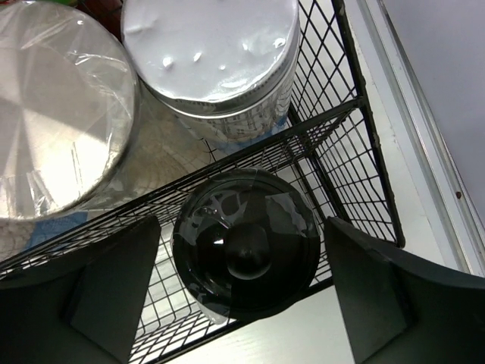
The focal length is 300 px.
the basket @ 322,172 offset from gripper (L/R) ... right: 0.07 meters
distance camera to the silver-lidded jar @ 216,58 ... 0.09 meters
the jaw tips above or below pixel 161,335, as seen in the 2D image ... above
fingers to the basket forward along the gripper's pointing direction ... 0.09 meters
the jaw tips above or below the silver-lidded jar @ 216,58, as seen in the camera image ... below
